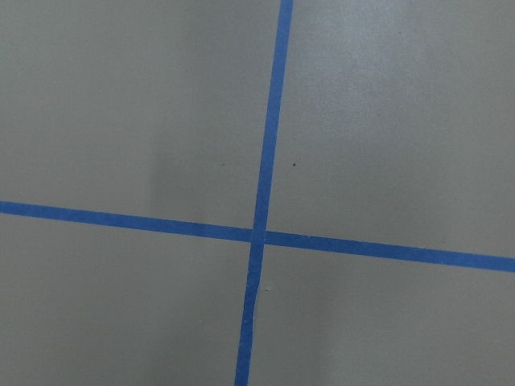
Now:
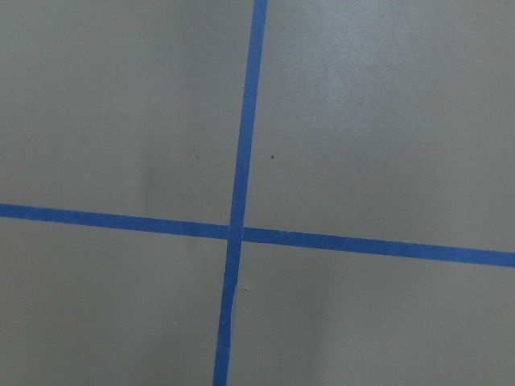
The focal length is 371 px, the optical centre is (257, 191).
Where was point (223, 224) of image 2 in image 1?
[246, 228]
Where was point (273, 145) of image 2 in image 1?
[295, 154]
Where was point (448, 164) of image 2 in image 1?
[462, 174]
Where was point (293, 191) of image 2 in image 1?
[313, 198]
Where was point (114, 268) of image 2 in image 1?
[143, 268]
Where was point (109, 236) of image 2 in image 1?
[139, 238]
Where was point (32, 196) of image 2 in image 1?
[67, 198]
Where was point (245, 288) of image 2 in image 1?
[266, 289]
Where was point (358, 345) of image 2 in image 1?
[375, 345]
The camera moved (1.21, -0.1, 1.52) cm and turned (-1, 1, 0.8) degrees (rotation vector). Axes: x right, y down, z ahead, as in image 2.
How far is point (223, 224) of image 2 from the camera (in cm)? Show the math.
In image 1: (246, 228)
Lens distortion: small
Without the rotation = (246, 228) rotated by (1, -1, -0.8) degrees = (240, 222)
Shift in x = 240 - 223 = 17 px
Pixels from centre = 240 - 257 = -17 px
Depth = (focal length × move right - pixels from centre × move ahead) / shift = (371 × 1.21 - (-17) × 1.52) / 17 = (448.91 - (-25.84)) / 17 = 474.75 / 17 = 27.9 cm
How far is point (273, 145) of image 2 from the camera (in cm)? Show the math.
In image 1: (295, 154)
Lens distortion: small
Without the rotation = (295, 154) rotated by (1, -1, -0.8) degrees = (288, 147)
Shift in x = 288 - 273 = 15 px
Pixels from centre = 288 - 257 = 31 px
Depth = (focal length × move right - pixels from centre × move ahead) / shift = (371 × 1.21 - 31 × 1.52) / 15 = (448.91 - 47.12) / 15 = 401.79 / 15 = 26.8 cm
